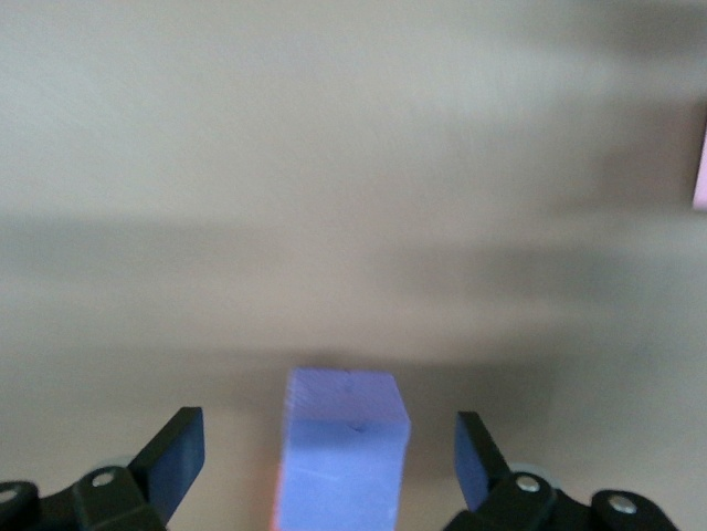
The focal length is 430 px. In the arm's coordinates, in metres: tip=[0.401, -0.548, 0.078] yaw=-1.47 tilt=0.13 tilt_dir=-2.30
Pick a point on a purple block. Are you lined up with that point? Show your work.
Purple block: at (339, 454)
Going straight down, the gripper lands at: (326, 353)
Error right in the image ≈ 0.004 m
Error up in the image ≈ -0.024 m
Image right, in the arm's axes = (cos(yaw), sin(yaw)) = (cos(-1.47), sin(-1.47)) = (0.101, -0.995)
Image up, in the arm's axes = (-sin(yaw), cos(yaw)) = (0.995, 0.101)
Move = error right × image right + error up × image up = 0.004 × (0.101, -0.995) + (-0.024) × (0.995, 0.101) = (-0.023, -0.006) m
Target = tip + move = (0.401, -0.548) + (-0.023, -0.006) = (0.378, -0.554) m
Distance to move = √((-0.023)² + (-0.006)²) = 0.024 m
Lined up (within 0.02 m)? 0.024 ≥ 0.02, so no
